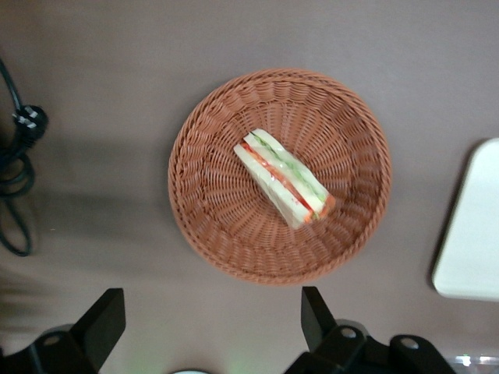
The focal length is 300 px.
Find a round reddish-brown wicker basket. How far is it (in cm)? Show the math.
Pixel: (320, 120)
Opposite edges: (168, 176), (390, 176)
Size in the image = 390 - 168 = 222 px
True size ≈ 28.9 cm
Distance = focal length × true size / size in the image = 300 × 28.9 / 222 = 39.1 cm
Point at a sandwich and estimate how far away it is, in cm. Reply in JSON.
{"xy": [302, 200], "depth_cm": 33.1}
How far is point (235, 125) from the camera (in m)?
0.412
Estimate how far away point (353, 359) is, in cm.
9.2
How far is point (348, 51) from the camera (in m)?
0.401
